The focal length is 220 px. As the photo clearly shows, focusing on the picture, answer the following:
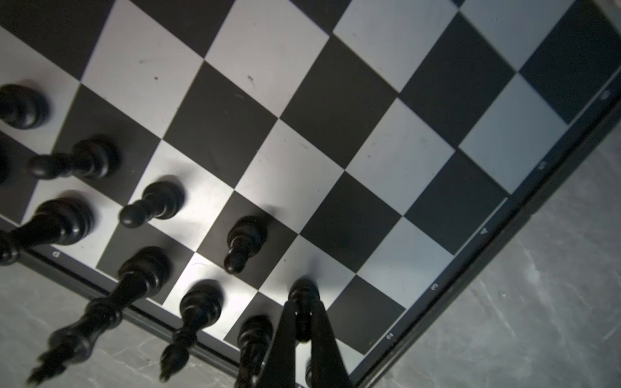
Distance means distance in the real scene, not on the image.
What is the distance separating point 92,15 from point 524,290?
0.857 ft

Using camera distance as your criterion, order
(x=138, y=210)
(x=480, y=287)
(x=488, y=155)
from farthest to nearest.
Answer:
(x=480, y=287) → (x=488, y=155) → (x=138, y=210)

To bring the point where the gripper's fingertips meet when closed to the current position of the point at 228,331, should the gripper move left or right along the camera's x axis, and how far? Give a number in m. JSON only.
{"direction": "left", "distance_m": 0.039}

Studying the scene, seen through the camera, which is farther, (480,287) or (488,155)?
(480,287)

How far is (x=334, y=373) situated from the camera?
0.059 m

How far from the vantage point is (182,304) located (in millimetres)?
103

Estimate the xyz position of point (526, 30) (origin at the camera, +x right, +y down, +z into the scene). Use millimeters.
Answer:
(90, -60, 88)

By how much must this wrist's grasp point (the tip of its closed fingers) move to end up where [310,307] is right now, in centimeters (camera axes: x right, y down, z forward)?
(0.4, -0.1, 0.2)

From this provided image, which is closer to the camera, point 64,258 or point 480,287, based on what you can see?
point 64,258

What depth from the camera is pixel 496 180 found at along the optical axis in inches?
4.01

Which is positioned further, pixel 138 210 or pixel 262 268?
pixel 262 268

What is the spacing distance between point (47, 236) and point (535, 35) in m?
0.213

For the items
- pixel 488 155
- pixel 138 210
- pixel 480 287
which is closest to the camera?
pixel 138 210

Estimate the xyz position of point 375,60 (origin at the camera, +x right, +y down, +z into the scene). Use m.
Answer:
(0.030, -0.049, 0.089)

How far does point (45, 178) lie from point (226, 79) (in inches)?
2.73

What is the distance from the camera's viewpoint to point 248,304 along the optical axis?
4.41 inches

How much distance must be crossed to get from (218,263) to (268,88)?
0.079 meters

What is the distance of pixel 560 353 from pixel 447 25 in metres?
0.220

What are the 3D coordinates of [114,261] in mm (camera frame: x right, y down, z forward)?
(-91, 33, 105)

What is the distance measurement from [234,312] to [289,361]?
2.39 inches

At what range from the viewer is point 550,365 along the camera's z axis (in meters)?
0.155

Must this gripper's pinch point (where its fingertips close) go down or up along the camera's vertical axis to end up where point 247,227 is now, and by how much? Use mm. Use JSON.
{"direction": "up", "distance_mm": 34}

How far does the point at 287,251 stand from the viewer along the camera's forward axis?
0.106m

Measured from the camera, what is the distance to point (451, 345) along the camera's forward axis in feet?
0.488

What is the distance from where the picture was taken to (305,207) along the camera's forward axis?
101mm

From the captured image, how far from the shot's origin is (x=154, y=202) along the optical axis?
8.8 centimetres

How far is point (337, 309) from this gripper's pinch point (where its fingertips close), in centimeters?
2.9
